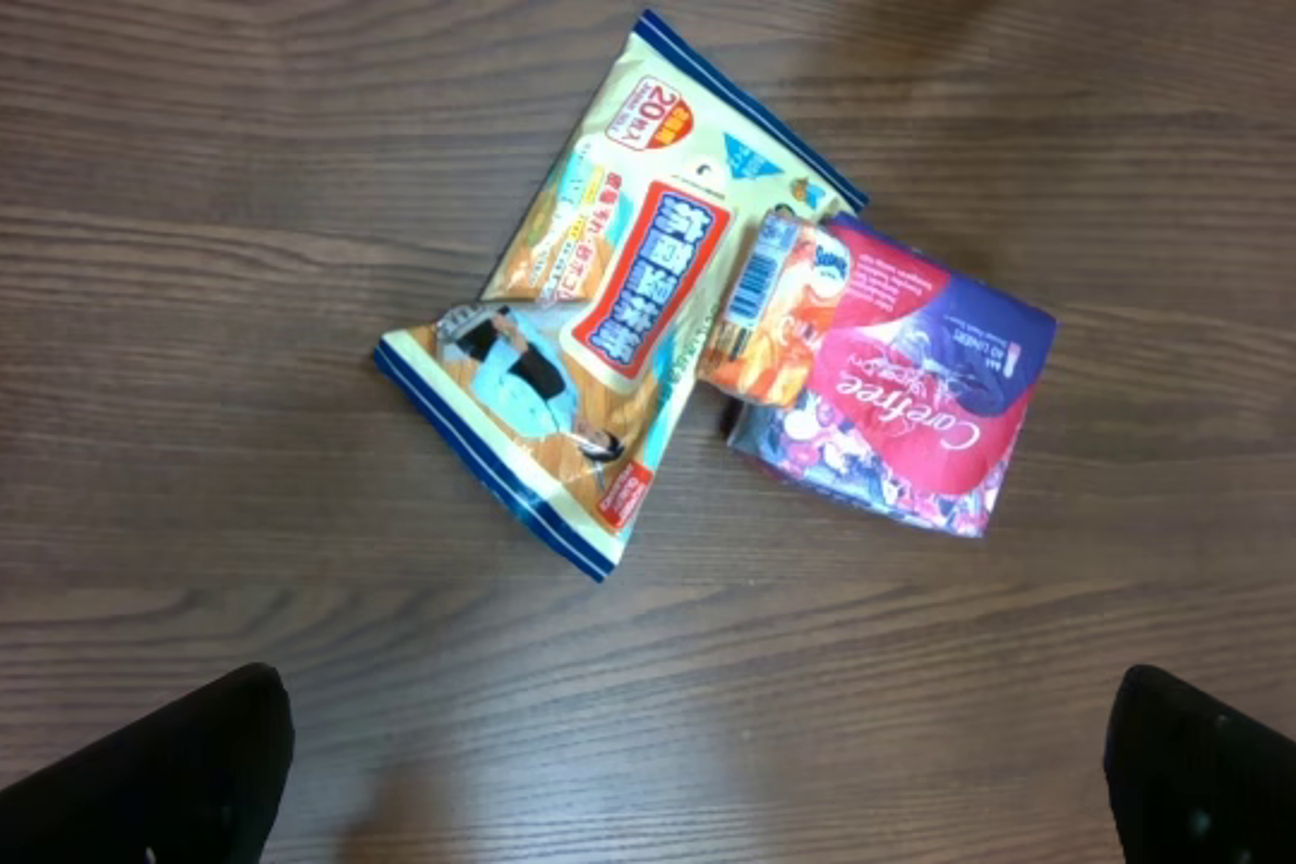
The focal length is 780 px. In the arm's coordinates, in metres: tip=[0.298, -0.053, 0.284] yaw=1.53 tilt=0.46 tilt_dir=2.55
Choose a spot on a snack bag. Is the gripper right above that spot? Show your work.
Snack bag: pixel (546, 375)
Where the gripper would land: (536, 477)
Error right in the picture: about 0.004 m
Error up in the picture: about 0.042 m
Picture right, in the arm's axes = (cos(yaw), sin(yaw)) = (cos(1.53), sin(1.53)) = (0.041, 0.999)
Picture up, in the arm's axes = (-sin(yaw), cos(yaw)) = (-0.999, 0.041)
Move = error right * picture right + error up * picture up = 0.004 * (0.041, 0.999) + 0.042 * (-0.999, 0.041) = (-0.042, 0.006) m
Goal = tip + move = (0.298, -0.053) + (-0.042, 0.006) = (0.256, -0.047) m
Distance to move = sqrt((-0.042)^2 + 0.006^2) = 0.042 m
Lined up (within 0.02 m)? 0.042 >= 0.02, so no
